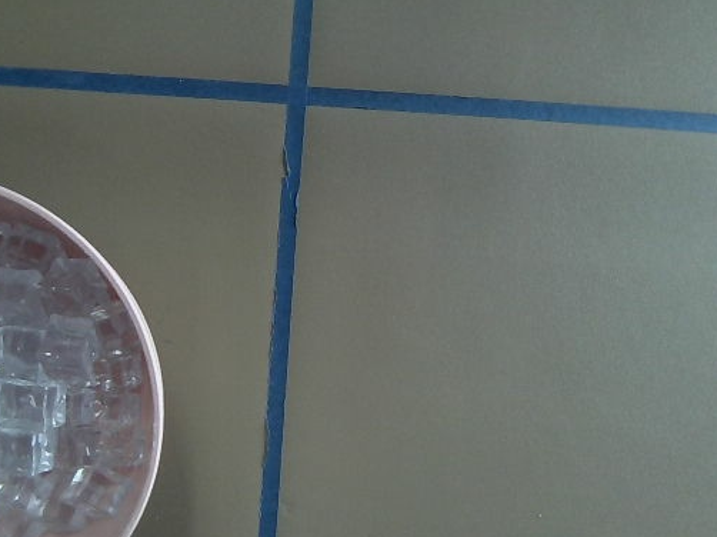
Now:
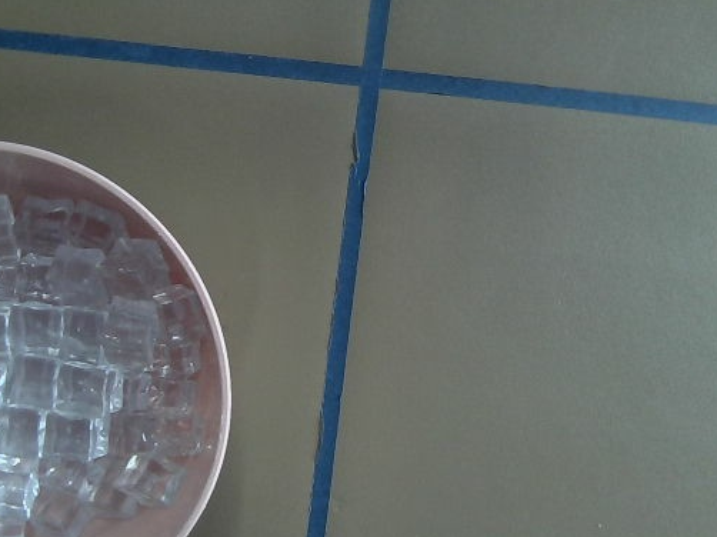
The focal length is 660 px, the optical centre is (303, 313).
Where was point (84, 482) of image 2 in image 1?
[32, 497]
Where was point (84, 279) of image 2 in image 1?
[22, 299]
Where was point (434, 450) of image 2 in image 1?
[377, 450]
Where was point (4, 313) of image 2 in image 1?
out of view
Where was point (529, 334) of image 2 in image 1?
[461, 334]
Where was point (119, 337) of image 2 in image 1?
[57, 354]
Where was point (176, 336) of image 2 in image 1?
[117, 350]
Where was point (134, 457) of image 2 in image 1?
[81, 470]
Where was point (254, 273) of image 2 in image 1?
[195, 287]
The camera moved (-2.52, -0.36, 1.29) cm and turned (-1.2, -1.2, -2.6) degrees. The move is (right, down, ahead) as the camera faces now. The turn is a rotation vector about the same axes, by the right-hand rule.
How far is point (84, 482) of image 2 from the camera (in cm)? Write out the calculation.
In image 1: (32, 497)
Lens distortion: small
With the camera's turn undone = (32, 497) rotated by (1.2, 1.2, 2.6) degrees = (42, 469)
Parallax in x = 42 - 84 = -42 px
Pixels from centre = 42 - 303 = -261 px
Depth = (focal length * move right - pixels from centre * move ahead) / parallax = (660 * (-2.52) - (-261) * 1.29) / (-42) = (-1663.2 - (-336.69)) / (-42) = -1326.51 / (-42) = 31.6 cm
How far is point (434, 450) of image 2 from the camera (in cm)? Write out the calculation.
In image 1: (377, 450)
Lens distortion: small
With the camera's turn undone = (377, 450) rotated by (1.2, 1.2, 2.6) degrees = (385, 439)
Parallax in x = 385 - 434 = -49 px
Pixels from centre = 385 - 303 = 82 px
Depth = (focal length * move right - pixels from centre * move ahead) / parallax = (660 * (-2.52) - 82 * 1.29) / (-49) = (-1663.2 - 105.78) / (-49) = -1768.98 / (-49) = 36.1 cm
